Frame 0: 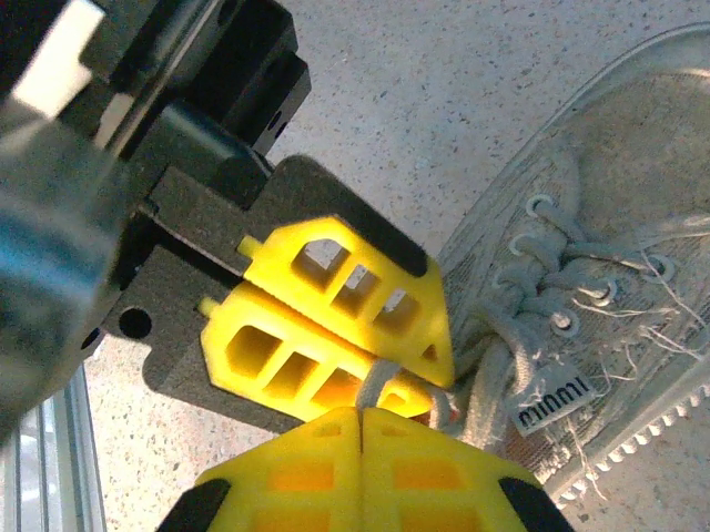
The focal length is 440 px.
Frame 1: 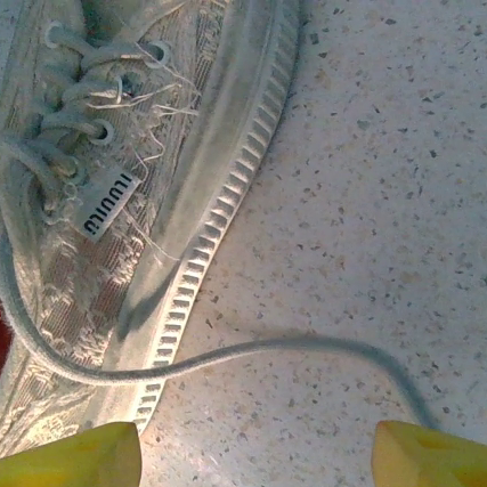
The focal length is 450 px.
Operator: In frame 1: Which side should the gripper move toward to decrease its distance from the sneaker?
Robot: left
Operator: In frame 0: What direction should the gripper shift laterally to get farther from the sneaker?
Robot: left
